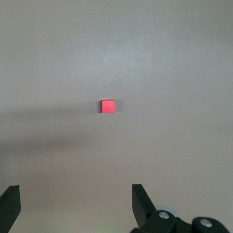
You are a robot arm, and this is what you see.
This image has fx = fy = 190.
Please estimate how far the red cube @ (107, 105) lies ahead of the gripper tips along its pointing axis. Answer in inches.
15.3 in along the approach axis.

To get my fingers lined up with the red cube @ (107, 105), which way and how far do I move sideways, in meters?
0.068 m right, approximately.

